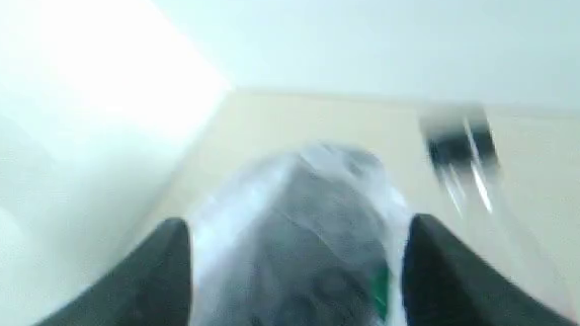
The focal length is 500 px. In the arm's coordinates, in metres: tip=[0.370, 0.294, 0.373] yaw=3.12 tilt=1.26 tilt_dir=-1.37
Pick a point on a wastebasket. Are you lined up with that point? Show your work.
Wastebasket: at (301, 280)
Spot straight below the gripper: below the picture
Error right in the picture ≈ -0.155 m
Error up in the picture ≈ 0.159 m
Picture right, in the arm's axes = (cos(yaw), sin(yaw)) = (cos(3.12), sin(3.12)) = (-1.000, 0.022)
Picture up, in the arm's axes = (-sin(yaw), cos(yaw)) = (-0.022, -1.000)
Move = error right × picture right + error up × picture up = -0.155 × (-1.000, 0.022) + 0.159 × (-0.022, -1.000) = (0.152, -0.162) m
Goal = tip + move = (0.370, 0.294) + (0.152, -0.162) = (0.522, 0.132) m
Length of the move = √(0.152² + (-0.162)²) = 0.222 m
Lined up (within 0.02 m)? 0.222 ≥ 0.02, so no
